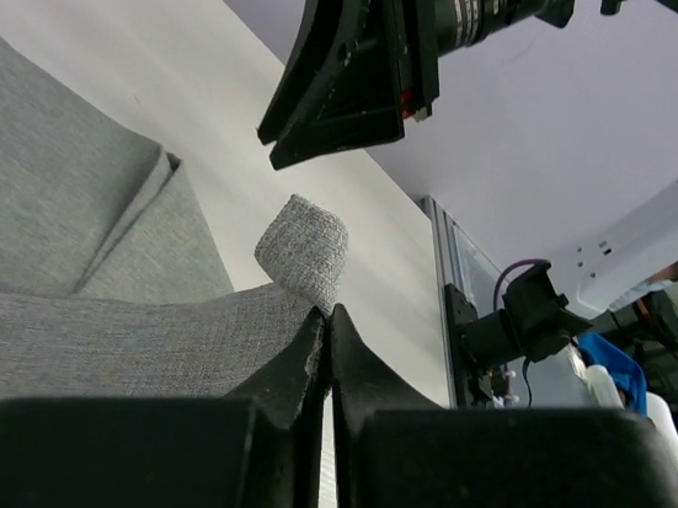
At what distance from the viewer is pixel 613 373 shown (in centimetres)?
112.0

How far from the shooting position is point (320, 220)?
0.145 metres

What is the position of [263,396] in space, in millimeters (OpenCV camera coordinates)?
(-13, 25, 83)

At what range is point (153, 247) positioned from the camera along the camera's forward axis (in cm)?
30.5

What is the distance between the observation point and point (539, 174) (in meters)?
0.793

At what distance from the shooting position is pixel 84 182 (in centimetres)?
29.5

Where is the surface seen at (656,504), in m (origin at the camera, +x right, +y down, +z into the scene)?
(0.020, 0.016, 0.031)

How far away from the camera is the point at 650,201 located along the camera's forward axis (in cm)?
46.9

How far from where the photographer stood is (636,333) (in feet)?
9.900

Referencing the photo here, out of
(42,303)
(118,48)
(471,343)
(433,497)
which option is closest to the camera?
(433,497)

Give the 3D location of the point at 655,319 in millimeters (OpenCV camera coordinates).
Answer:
(1927, 398, 2947)

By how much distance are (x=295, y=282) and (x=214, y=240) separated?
23.7 centimetres

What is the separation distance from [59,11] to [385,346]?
1.297ft

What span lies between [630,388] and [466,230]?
0.608 meters

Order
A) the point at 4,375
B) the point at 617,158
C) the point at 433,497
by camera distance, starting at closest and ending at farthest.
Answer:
the point at 433,497
the point at 4,375
the point at 617,158

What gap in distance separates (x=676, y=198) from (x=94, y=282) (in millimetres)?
485

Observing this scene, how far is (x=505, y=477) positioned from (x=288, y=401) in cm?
5.3

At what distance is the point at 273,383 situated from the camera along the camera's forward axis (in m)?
0.089

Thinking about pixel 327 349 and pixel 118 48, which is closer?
pixel 327 349

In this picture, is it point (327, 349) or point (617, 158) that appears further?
point (617, 158)

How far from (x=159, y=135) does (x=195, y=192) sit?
0.173 feet

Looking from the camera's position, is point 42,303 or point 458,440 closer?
point 458,440

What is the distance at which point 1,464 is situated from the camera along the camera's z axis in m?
0.031
